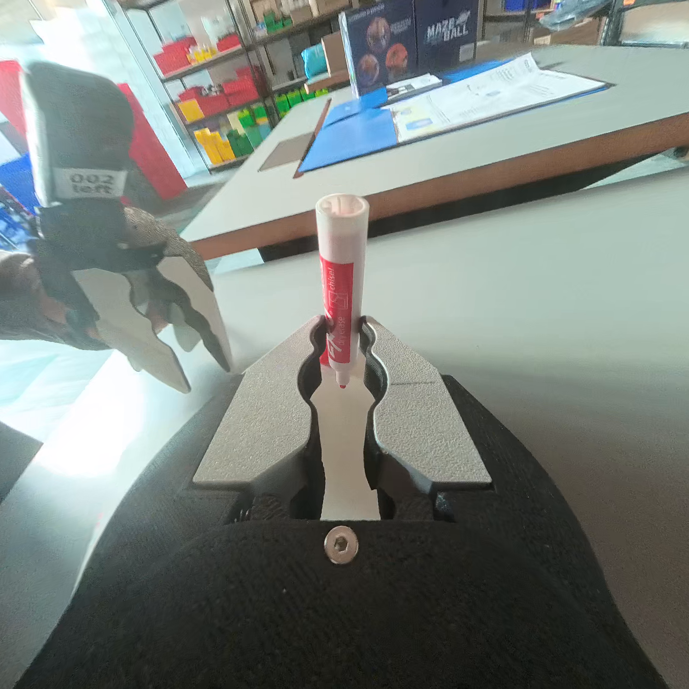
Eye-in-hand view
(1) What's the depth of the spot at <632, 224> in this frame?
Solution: ~0.261 meters
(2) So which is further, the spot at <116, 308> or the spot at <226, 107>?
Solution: the spot at <226, 107>
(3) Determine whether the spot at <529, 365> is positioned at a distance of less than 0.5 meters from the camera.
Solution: yes
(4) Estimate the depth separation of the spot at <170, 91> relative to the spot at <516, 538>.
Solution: ~3.973 meters
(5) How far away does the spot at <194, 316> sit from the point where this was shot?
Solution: ~0.208 meters
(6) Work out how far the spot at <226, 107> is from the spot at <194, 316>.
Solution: ~5.104 meters
